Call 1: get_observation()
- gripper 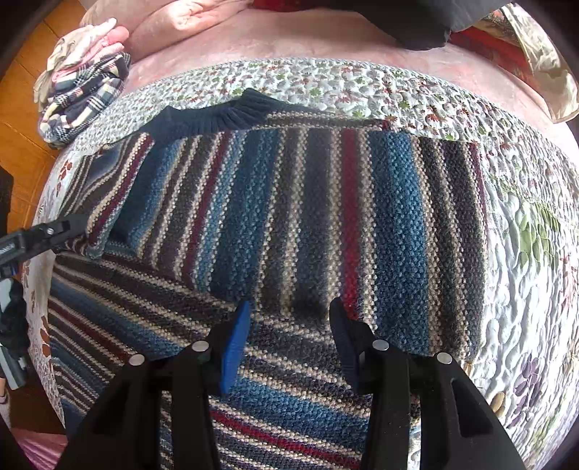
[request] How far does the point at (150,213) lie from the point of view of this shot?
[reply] Somewhere near 17.5 cm.
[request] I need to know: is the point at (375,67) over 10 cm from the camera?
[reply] Yes.
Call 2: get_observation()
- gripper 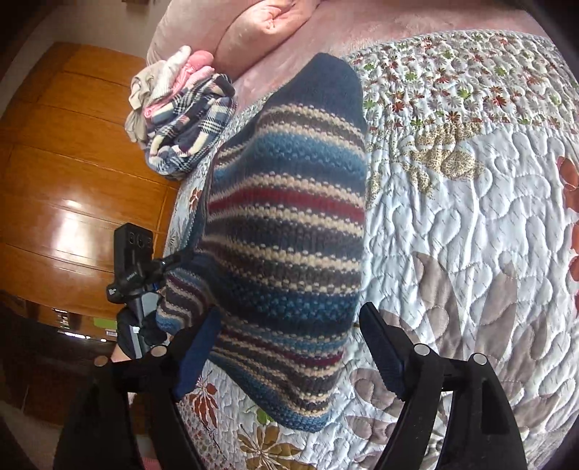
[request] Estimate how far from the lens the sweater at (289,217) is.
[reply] Looks like 11.6 cm.
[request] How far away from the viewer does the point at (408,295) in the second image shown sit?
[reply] Approximately 13.0 cm.
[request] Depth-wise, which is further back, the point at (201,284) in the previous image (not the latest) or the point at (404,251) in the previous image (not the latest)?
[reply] That's the point at (201,284) in the previous image (not the latest).
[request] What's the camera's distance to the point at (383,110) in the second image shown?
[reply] About 16.6 cm from the camera.
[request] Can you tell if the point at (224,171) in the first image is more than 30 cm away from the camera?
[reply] No.
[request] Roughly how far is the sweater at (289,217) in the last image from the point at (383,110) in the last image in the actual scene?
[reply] Roughly 15.1 cm.
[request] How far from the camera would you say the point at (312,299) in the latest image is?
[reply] About 11.7 cm from the camera.
